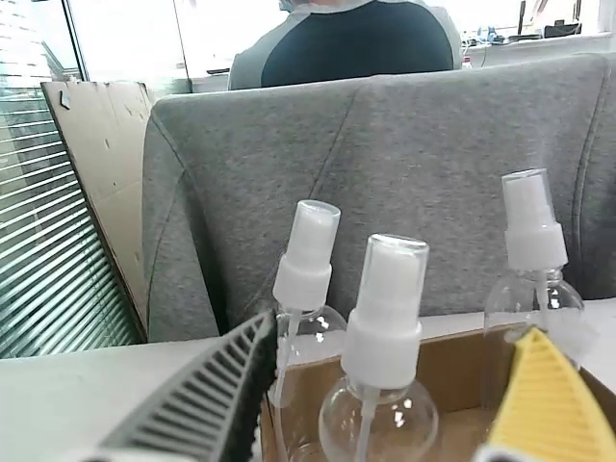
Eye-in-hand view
(1) So which is further, the spot at pixel x=475, y=172 or the spot at pixel x=64, y=95? Tell me briefly.
Solution: The spot at pixel x=64, y=95, by depth.
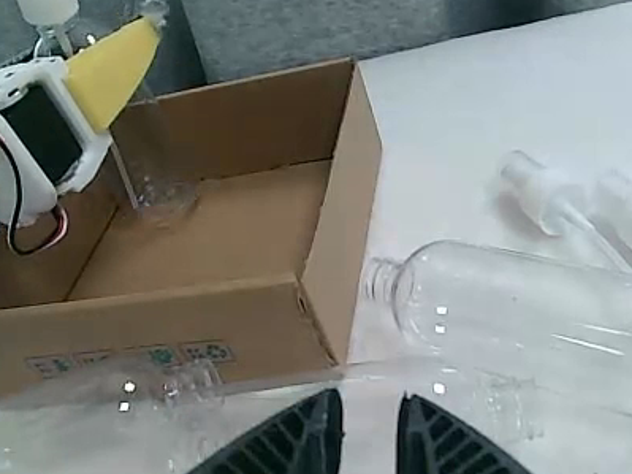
(2) So which is further, the spot at pixel x=236, y=354 or the spot at pixel x=309, y=238? Tell me briefly.
Solution: The spot at pixel x=309, y=238, by depth.
